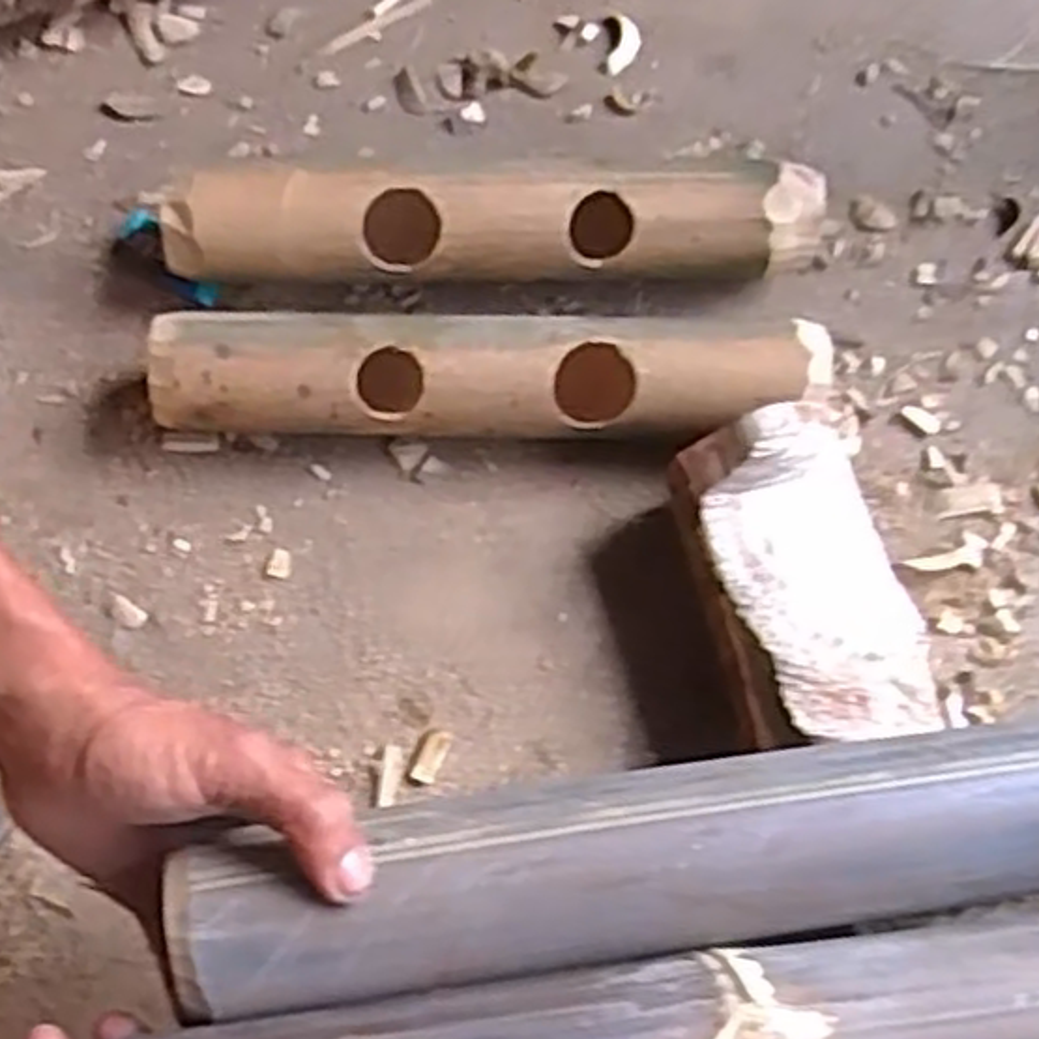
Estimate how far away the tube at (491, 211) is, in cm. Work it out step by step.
Opposite edges: (158, 228), (824, 220)
Real size ~ 28.0 cm
Size in the image = sqrt((824 - 158)**2 + (228 - 220)**2) = 666 px
Focal length ~ 1240 px
Distance from the camera = focal length * real size / size in the image = 1240 * 28.0 / 666 = 52.1 cm
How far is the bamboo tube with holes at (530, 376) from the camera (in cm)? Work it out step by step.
Opposite edges: (145, 372), (831, 381)
Real size ~ 29.0 cm
Size in the image = sqrt((831 - 145)**2 + (381 - 372)**2) = 686 px
Distance from the camera = focal length * real size / size in the image = 1240 * 29.0 / 686 = 52.4 cm
